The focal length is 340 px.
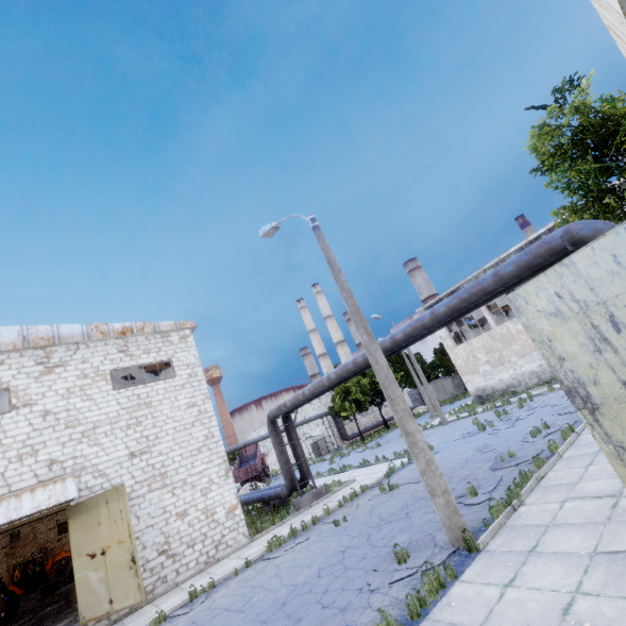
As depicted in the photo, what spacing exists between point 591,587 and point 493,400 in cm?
2647

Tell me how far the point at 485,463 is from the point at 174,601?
11.9m

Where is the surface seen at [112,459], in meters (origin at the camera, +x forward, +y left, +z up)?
(14.61, 8.58, -6.26)

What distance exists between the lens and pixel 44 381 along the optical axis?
14.6 m

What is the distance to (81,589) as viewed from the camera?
12208mm

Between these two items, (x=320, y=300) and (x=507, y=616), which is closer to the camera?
(x=507, y=616)

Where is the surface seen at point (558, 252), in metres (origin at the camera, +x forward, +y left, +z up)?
(8.11, -5.86, 1.45)

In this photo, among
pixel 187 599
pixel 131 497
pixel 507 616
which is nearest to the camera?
pixel 507 616

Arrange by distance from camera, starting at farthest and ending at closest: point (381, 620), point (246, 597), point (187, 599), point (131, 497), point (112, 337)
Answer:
point (112, 337) > point (131, 497) > point (187, 599) > point (246, 597) > point (381, 620)

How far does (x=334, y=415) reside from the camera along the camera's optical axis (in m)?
44.0

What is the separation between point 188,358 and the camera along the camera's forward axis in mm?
18464

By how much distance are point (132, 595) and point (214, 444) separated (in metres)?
6.29

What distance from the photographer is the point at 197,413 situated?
1735 cm

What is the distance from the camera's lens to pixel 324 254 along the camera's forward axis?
970 cm

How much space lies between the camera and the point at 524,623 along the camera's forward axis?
182 inches

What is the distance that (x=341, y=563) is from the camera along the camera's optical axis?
9.04m

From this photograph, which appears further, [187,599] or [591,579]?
[187,599]

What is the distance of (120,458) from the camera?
14782 millimetres

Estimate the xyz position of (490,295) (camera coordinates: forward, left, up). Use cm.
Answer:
(1035, -540, 52)

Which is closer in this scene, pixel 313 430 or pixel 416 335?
pixel 416 335

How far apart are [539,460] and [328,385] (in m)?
7.90

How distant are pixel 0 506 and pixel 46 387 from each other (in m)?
4.49

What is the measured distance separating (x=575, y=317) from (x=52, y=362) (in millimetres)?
18506
